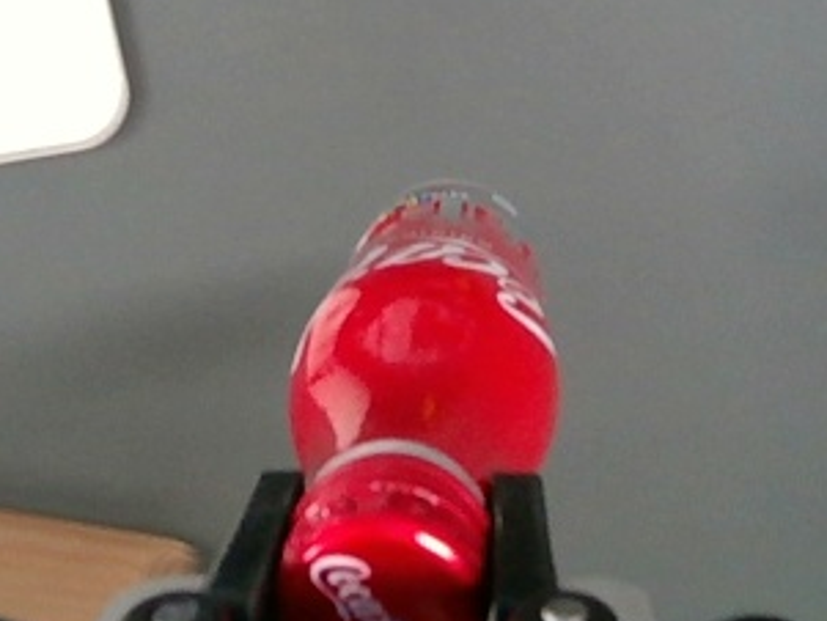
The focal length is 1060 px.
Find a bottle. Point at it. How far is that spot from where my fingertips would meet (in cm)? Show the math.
Where the fingertips would meet: pixel (382, 533), depth: about 15.5 cm
Bottle: pixel (421, 372), depth: about 16.9 cm
Ahead = object depth - fingertip depth = 16.9 - 15.5 = 1.4 cm
Right of the fingertips: about 0.5 cm
Down from the fingertips: about -2.1 cm
Straight-line distance = sqrt(ahead^2 + right^2 + down^2) = sqrt(1.4^2 + 0.5^2 + (-2.1)^2) = 2.6 cm
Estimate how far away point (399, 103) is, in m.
0.599
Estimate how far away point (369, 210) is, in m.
0.612
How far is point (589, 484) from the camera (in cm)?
64.7
